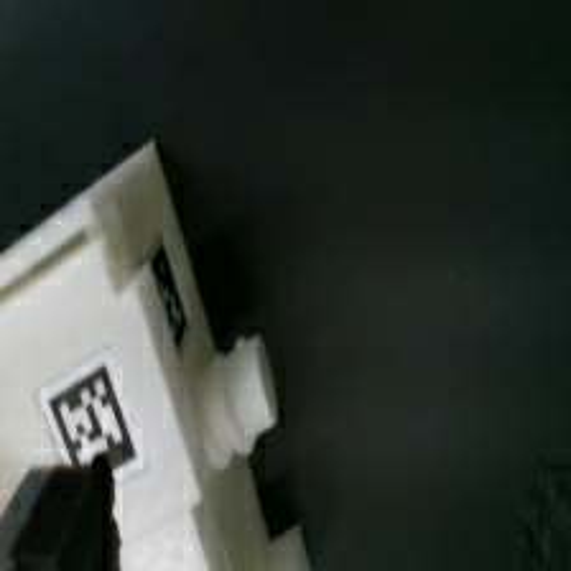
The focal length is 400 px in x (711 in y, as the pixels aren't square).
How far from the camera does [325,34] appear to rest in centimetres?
15.6

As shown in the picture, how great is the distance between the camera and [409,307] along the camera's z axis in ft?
0.582

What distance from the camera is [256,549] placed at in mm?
178

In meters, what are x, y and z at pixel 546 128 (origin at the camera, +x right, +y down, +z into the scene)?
(0.104, -0.035, 0.163)

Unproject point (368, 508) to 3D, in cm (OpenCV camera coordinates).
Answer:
(3.9, 6.3, 19.7)

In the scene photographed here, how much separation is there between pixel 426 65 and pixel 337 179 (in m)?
0.042

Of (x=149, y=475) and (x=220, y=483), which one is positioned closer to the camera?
(x=149, y=475)

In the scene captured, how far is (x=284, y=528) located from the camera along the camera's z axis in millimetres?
199

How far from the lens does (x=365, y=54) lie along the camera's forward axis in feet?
0.517

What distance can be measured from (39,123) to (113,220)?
70 mm

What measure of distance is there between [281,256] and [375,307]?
44mm

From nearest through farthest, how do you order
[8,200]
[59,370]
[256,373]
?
[59,370] < [256,373] < [8,200]

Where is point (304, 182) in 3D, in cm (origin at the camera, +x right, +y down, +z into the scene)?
(0.6, -2.3, 16.7)

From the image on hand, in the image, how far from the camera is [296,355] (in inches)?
7.15

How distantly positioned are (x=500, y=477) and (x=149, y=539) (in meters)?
0.160

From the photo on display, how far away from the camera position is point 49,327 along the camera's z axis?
0.119 m

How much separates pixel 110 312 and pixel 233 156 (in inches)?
2.56

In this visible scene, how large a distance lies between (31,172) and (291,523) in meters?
0.145

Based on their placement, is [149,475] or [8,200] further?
[8,200]

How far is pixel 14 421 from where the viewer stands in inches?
4.88

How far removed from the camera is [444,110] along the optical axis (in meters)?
0.162

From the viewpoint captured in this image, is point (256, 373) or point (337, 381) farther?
point (337, 381)

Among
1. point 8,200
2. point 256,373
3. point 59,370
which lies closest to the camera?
point 59,370
